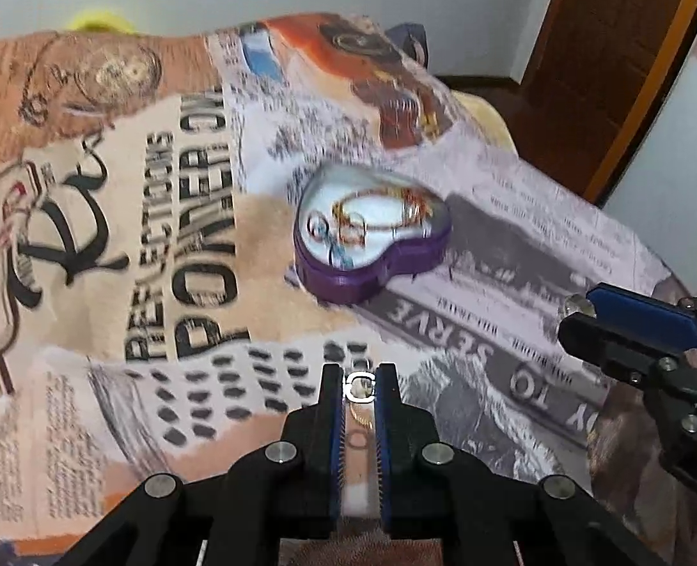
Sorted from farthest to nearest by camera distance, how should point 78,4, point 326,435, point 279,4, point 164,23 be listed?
point 279,4, point 164,23, point 78,4, point 326,435

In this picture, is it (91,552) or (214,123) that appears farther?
(214,123)

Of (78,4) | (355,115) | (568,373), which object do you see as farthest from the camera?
(78,4)

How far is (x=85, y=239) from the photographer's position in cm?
22.0

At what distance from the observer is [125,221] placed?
0.245 m

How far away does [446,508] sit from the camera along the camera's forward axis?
0.220ft

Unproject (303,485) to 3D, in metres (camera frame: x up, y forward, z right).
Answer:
(-0.042, 0.074, -0.010)

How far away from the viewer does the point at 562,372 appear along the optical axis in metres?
0.203

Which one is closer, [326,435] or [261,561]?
[261,561]

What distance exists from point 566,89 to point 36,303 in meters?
2.195

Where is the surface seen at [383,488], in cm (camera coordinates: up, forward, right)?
(-4.3, 7.4, 0.7)

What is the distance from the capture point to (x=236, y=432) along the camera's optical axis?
158 millimetres

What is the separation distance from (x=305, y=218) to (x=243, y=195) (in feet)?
0.168

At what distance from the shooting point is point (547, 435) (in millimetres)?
180

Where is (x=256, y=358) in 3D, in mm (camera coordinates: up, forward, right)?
(-39, 195, -47)

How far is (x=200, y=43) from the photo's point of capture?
61.0cm

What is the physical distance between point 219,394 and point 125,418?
47 mm

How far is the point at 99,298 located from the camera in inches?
7.71

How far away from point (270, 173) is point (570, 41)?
2034 millimetres

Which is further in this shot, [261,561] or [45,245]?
[45,245]

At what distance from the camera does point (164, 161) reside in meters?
0.280

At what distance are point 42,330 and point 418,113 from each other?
0.430m

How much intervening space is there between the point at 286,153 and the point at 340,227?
0.320 feet
